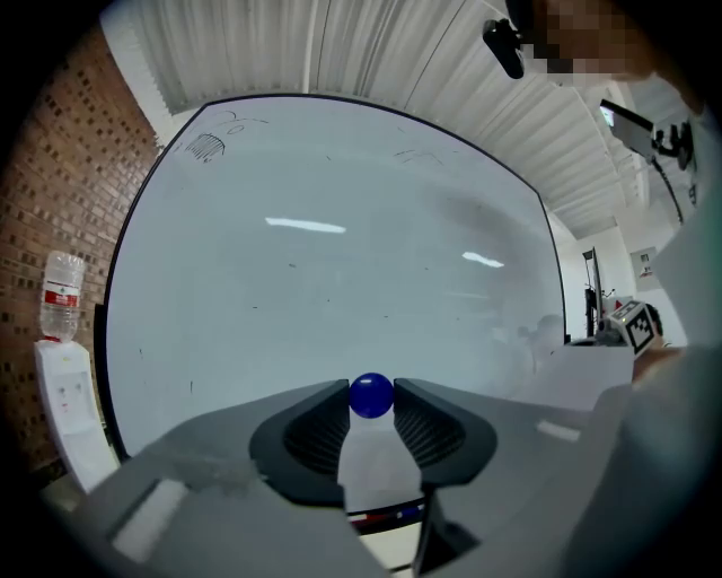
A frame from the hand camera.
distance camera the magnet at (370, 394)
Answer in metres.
Somewhere near 0.095 metres.
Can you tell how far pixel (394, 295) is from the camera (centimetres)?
Close to 23.7 centimetres.
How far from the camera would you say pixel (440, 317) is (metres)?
Estimated at 0.251 metres.
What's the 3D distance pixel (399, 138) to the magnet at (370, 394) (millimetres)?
They're about 439 millimetres apart.
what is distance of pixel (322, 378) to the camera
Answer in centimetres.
The camera is 19.9 centimetres from pixel (322, 378).
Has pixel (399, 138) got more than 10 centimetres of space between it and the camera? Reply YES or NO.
YES
